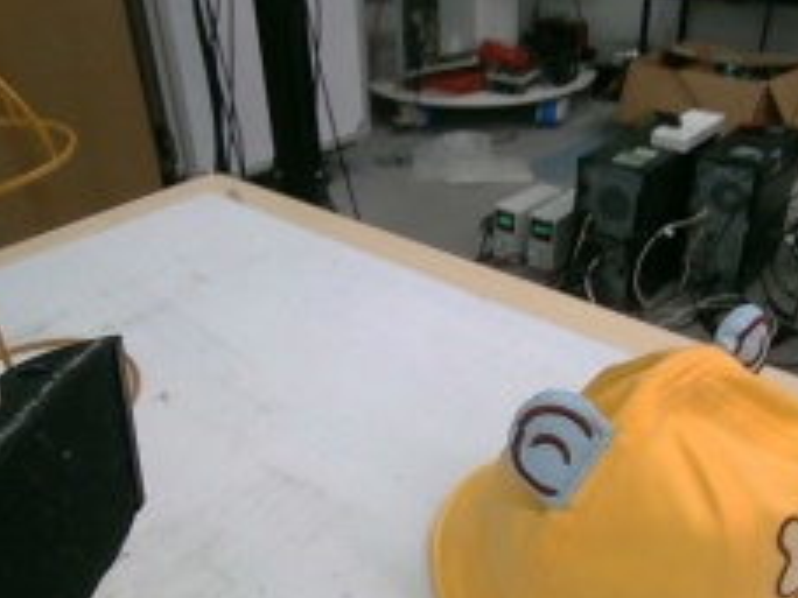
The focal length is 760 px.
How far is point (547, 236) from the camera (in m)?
1.95
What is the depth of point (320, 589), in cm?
38.5
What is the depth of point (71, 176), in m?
2.07
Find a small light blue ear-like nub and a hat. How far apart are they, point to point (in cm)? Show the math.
Small light blue ear-like nub: pixel (558, 442), depth ≈ 29.8 cm
Hat: pixel (663, 585), depth ≈ 28.5 cm
Offset across the image ≈ 6.4 cm
Depth offset = 29.8 - 28.5 = 1.3 cm
Straight-line distance = sqrt(offset across the image^2 + depth offset^2) = sqrt(6.4^2 + 1.3^2) = 6.5 cm
